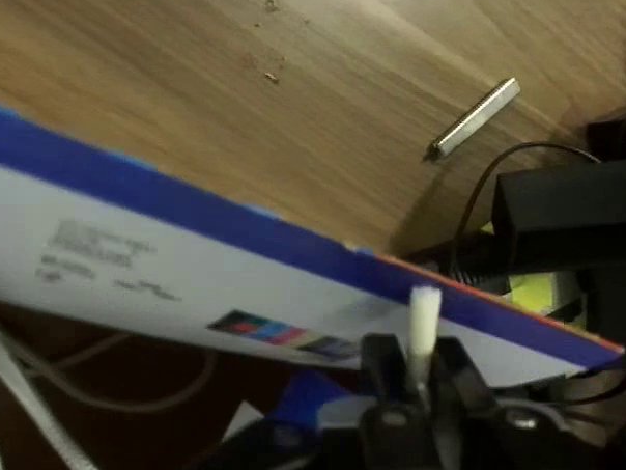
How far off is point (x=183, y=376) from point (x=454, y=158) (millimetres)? Approximately 191 millimetres.
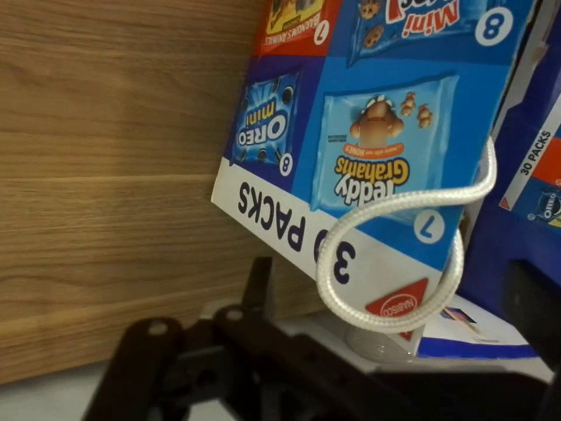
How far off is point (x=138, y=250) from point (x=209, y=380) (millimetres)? Approximately 258 millimetres.
